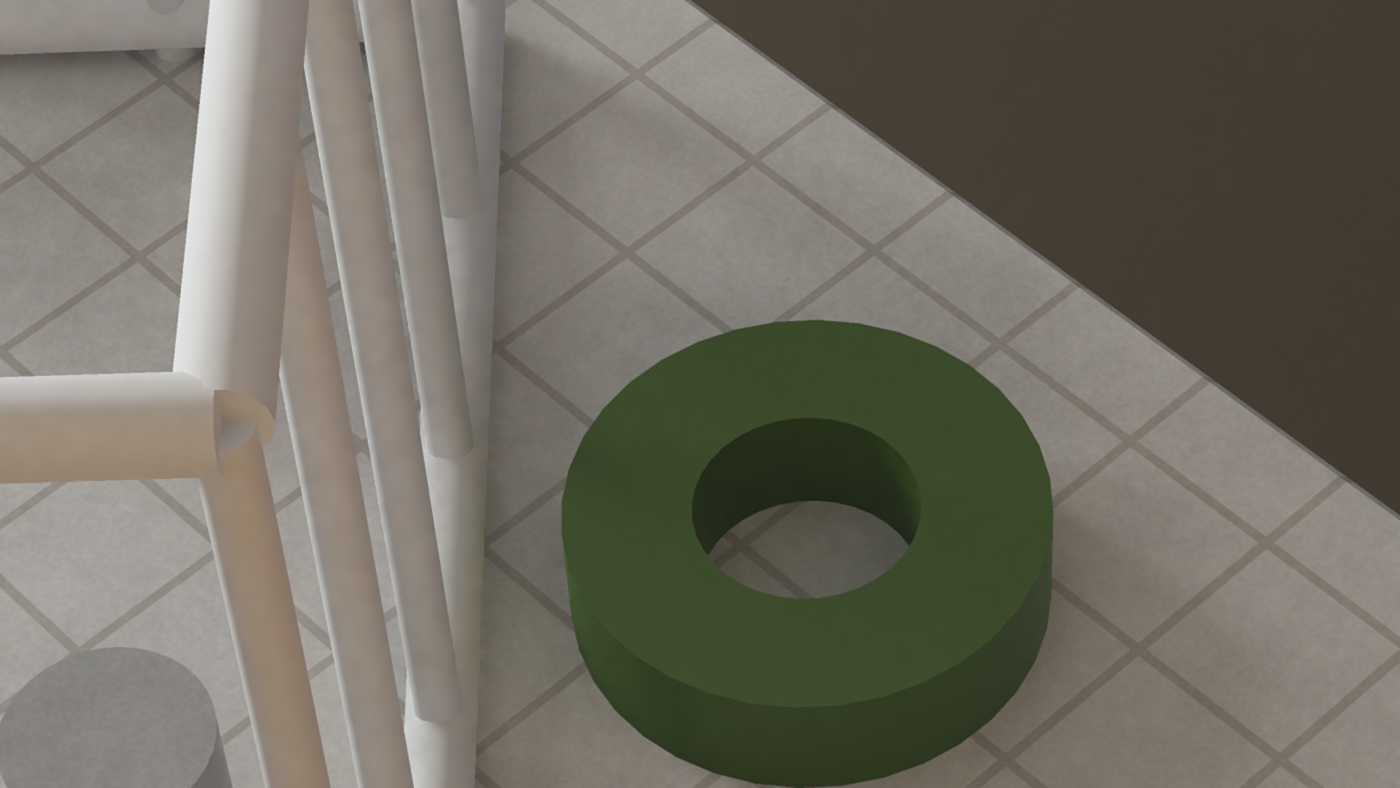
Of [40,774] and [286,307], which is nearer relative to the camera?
[286,307]

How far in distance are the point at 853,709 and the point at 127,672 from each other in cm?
9.7

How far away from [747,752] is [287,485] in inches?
3.43

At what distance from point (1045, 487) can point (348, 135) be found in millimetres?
141

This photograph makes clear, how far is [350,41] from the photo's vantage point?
496 millimetres

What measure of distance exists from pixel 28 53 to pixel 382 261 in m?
0.186

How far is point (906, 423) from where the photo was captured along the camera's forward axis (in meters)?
0.616

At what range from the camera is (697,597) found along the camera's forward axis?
0.599 metres

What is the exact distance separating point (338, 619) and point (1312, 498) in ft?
0.595

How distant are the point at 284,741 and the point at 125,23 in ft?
0.884

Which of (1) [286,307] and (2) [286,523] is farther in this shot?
(2) [286,523]

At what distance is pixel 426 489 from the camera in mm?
561

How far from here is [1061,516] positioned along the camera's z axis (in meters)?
0.629

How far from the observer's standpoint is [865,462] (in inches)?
24.48

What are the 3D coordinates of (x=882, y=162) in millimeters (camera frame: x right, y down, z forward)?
(28, -36, 674)

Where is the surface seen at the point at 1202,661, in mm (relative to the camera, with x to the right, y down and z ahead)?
(70, 37, 611)

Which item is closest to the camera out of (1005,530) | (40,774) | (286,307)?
(286,307)

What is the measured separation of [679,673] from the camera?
0.591m

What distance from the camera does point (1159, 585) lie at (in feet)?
2.033

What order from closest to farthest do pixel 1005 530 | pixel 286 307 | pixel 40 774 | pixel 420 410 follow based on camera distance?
pixel 286 307 → pixel 40 774 → pixel 1005 530 → pixel 420 410

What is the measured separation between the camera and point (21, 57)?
27.48 inches

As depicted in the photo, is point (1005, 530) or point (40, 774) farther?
point (1005, 530)

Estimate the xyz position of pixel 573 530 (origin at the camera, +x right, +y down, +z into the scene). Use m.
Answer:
(-0.018, 0.019, 0.607)
